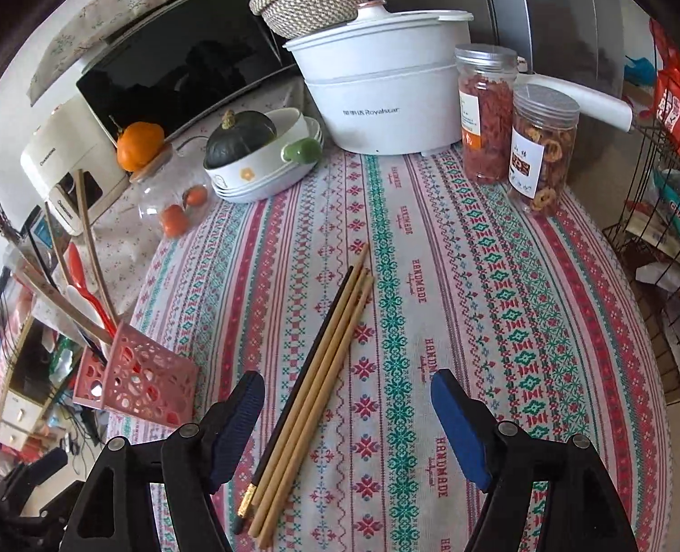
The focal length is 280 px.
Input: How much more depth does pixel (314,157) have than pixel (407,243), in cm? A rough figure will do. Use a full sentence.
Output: Along the viewing axis, pixel (314,157) lies beyond pixel (407,243) by 4cm.
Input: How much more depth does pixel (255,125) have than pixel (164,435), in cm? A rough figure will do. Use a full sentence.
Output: Along the viewing axis, pixel (255,125) lies beyond pixel (164,435) by 10cm.
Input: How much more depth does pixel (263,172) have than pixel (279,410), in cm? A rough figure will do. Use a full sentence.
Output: Along the viewing axis, pixel (263,172) lies beyond pixel (279,410) by 11cm.
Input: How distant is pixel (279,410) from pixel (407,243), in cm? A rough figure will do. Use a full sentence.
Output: Measured in 3D, the distance from pixel (407,243) to pixel (279,410) is 18cm.
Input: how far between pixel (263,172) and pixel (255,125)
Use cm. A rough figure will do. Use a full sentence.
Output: The vector from pixel (263,172) to pixel (255,125) has a length of 7cm.
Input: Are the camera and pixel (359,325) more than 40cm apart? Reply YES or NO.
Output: NO
